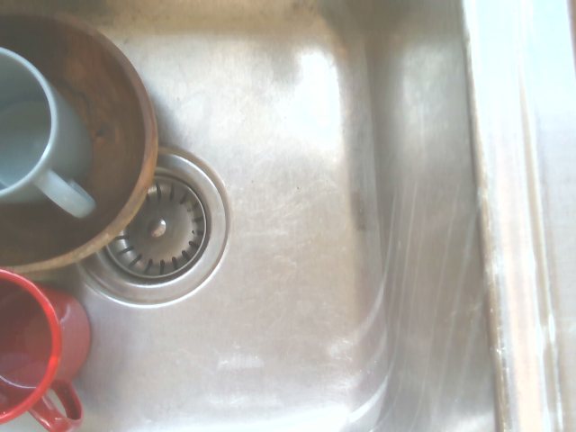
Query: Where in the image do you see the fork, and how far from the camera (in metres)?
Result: I can't tell, because I don't see any fork.
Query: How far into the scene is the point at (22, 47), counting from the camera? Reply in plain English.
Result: Close to 0.376 meters.
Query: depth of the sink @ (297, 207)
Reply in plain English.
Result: I'd say 0.404 meters.
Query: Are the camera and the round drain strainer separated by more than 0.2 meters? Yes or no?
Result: yes
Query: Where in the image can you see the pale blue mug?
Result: (36, 135)
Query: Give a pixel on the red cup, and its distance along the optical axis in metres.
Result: (36, 352), 0.364 meters
